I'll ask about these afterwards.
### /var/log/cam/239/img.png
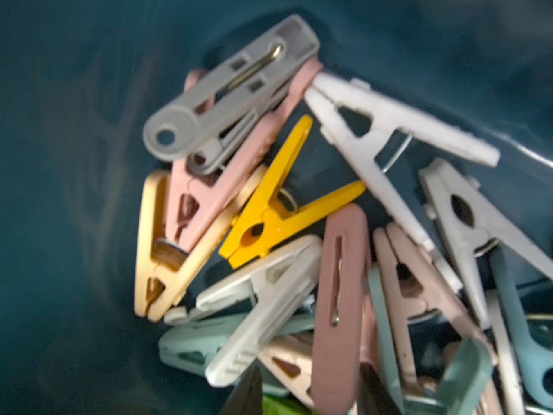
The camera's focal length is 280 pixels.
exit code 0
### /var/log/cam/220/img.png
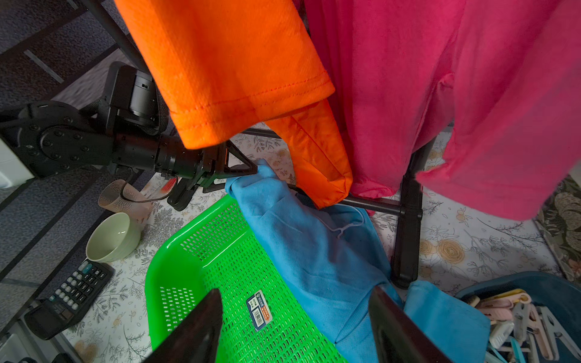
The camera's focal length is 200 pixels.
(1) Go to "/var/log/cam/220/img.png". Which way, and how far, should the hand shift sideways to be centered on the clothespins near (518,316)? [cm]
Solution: right: 30.0 cm
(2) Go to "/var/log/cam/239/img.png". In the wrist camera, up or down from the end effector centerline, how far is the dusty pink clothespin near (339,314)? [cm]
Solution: up: 2.7 cm
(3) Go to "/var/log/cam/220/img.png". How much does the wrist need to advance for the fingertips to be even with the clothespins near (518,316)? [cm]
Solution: 10.8 cm
